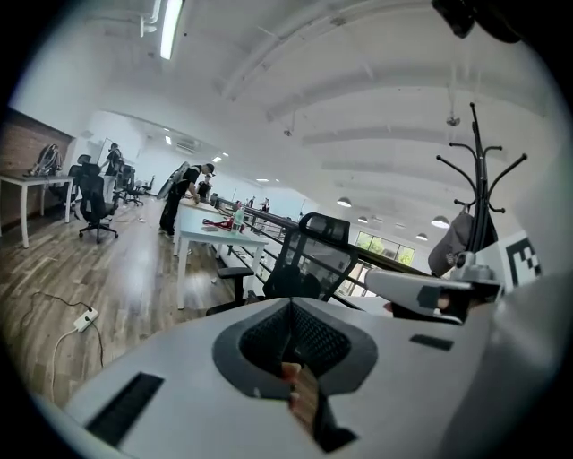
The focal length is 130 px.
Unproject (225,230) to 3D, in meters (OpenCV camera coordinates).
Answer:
(-0.601, 0.018, 1.209)

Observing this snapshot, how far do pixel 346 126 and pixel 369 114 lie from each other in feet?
2.208

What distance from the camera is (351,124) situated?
2.503 metres

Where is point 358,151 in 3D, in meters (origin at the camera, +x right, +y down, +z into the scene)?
(1.935, -2.160, 3.197)

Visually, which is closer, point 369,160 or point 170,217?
point 170,217

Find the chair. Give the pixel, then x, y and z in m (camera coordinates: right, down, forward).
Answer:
(316, 255), at (0.177, 0.167, 0.841)

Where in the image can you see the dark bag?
[454,242]

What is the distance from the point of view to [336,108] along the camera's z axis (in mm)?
2192

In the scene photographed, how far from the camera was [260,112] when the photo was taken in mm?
2868

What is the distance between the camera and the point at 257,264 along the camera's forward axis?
1.364m

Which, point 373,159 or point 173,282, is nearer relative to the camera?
point 173,282

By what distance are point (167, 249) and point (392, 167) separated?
540.4 centimetres

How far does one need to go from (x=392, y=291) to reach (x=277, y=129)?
4.417 meters

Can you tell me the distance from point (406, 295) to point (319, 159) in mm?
5081

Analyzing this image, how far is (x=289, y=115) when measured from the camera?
266.9cm

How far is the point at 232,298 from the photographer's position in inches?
54.50

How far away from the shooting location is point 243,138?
298.7cm

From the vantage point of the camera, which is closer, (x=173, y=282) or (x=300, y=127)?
(x=173, y=282)

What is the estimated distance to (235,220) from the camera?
1157mm
